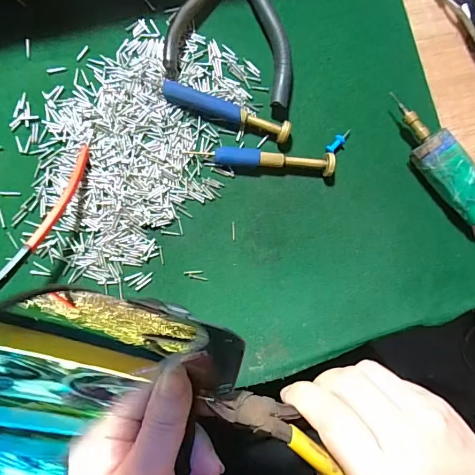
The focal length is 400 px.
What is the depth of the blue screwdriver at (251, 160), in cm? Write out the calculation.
Edge pixels: (185, 152), (336, 162)
Actual span across the line of sight ≈ 10.0 cm
Span in pixels = sqrt((336 - 185)^2 + (162 - 152)^2) = 151 px
Depth = focal length * actual span / span in pixels = 400 * 10.0 / 151 = 26.5 cm
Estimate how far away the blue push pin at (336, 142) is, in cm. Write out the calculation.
Edge pixels: (349, 129), (329, 153)
Actual span across the line of sight ≈ 2.2 cm
Span in pixels = sqrt((349 - 329)^2 + (153 - 129)^2) = 31 px
Depth = focal length * actual span / span in pixels = 400 * 2.2 / 31 = 28.4 cm
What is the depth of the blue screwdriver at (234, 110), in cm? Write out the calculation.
Edge pixels: (161, 89), (290, 135)
Actual span across the line of sight ≈ 9.0 cm
Span in pixels = sqrt((290 - 161)^2 + (135 - 89)^2) = 137 px
Depth = focal length * actual span / span in pixels = 400 * 9.0 / 137 = 26.3 cm
